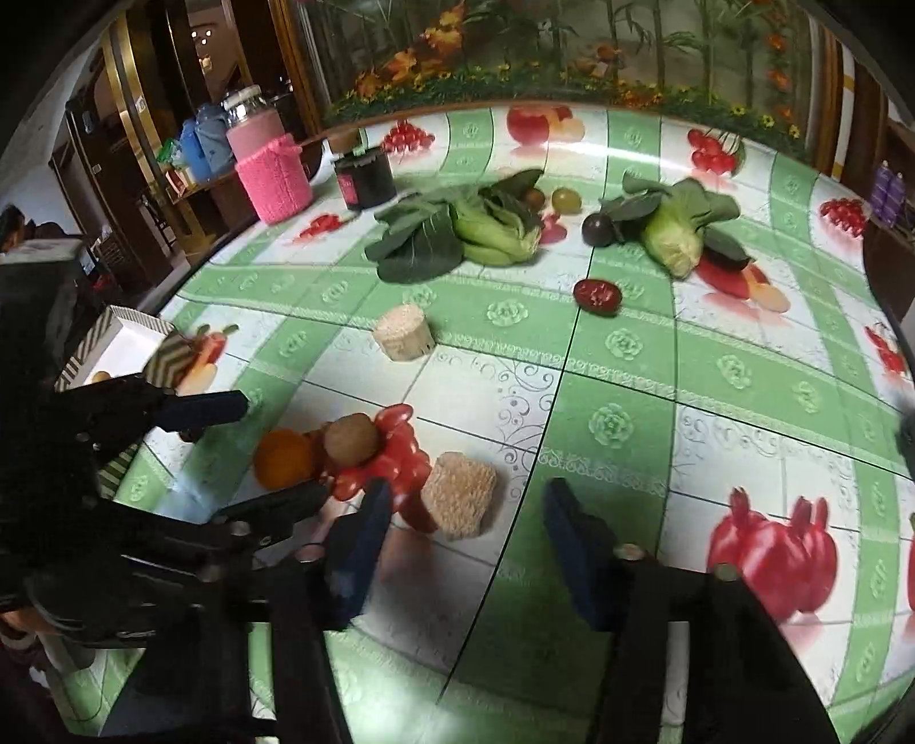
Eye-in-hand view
Under the rule 'ignore the grainy tan cube seen at (458, 486) unless it is the farther of it and the dark small jar seen at (363, 171) from the lens', is the grainy tan cube seen at (458, 486) ignored?
=> Yes
If a depth cutoff kept only the closer of the dark small jar seen at (363, 171) and the grainy tan cube seen at (458, 486), would the dark small jar seen at (363, 171) be cut out?
=> Yes
